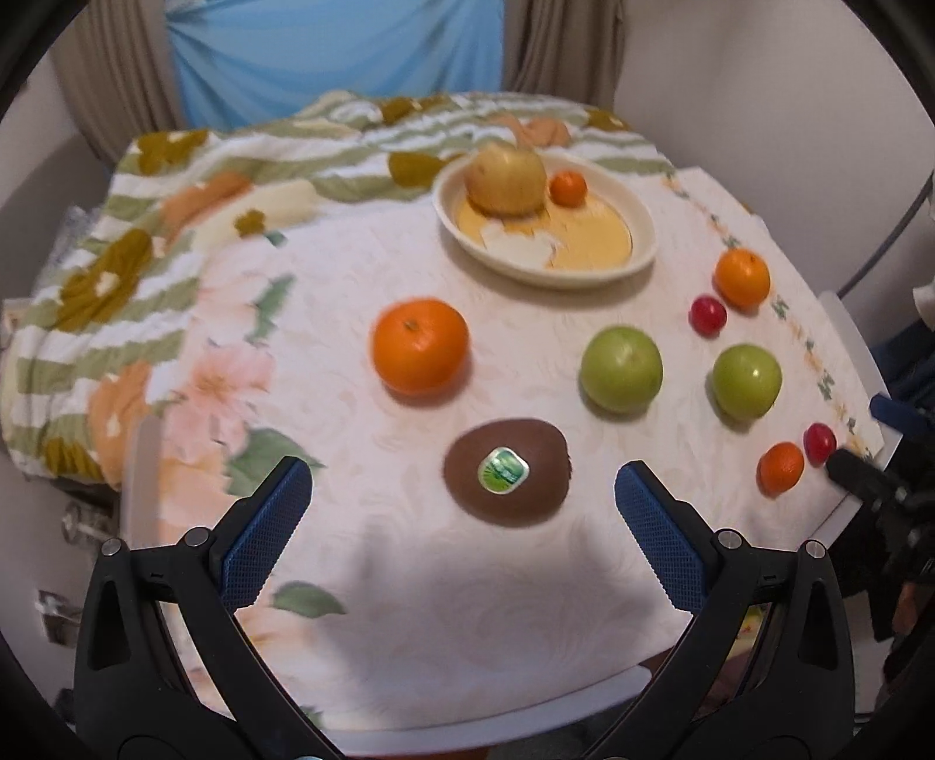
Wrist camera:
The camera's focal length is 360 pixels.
1. If the small red fruit located at <707, 317> were pushed to the right in the image, would it end up nearer the photo's centre?
a: no b: yes
a
2. If the photo were rotated a quarter turn clockwise, would the small red fruit located at <707, 317> end up nearer the bottom or top?
a: top b: bottom
b
